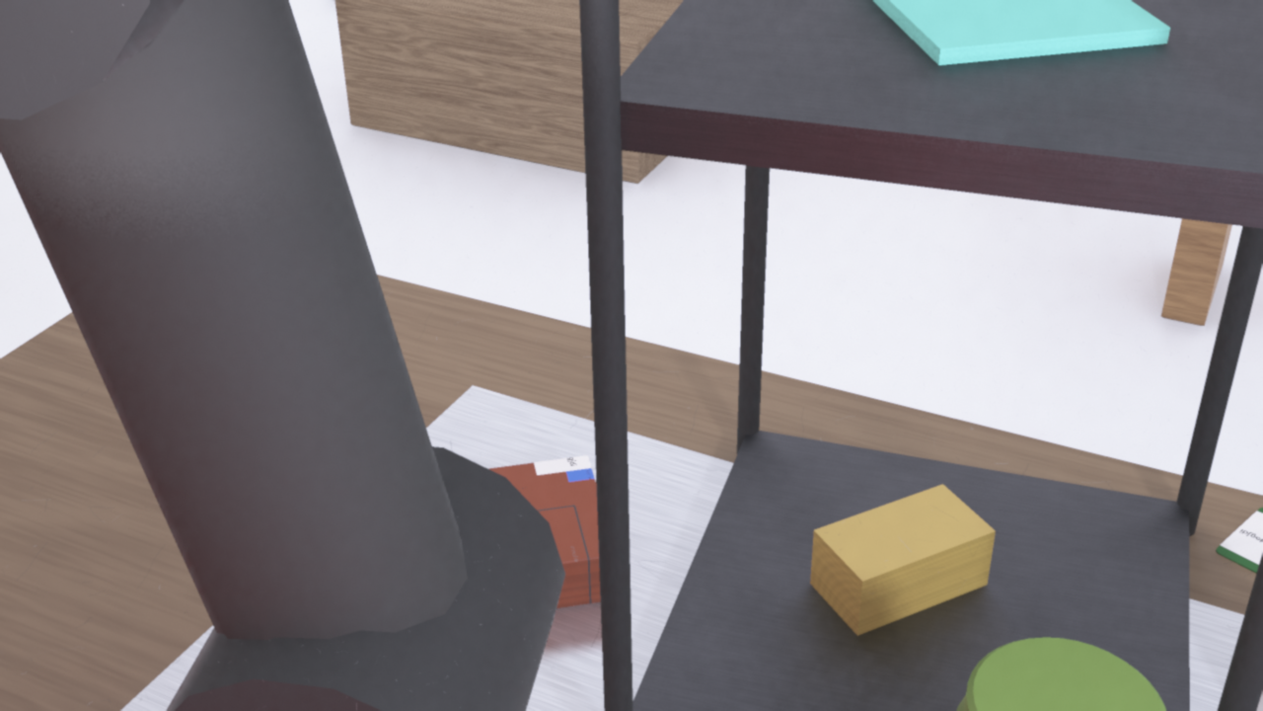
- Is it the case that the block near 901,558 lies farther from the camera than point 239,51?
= yes
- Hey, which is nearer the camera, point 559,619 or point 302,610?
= point 302,610
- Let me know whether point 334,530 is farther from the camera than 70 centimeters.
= no
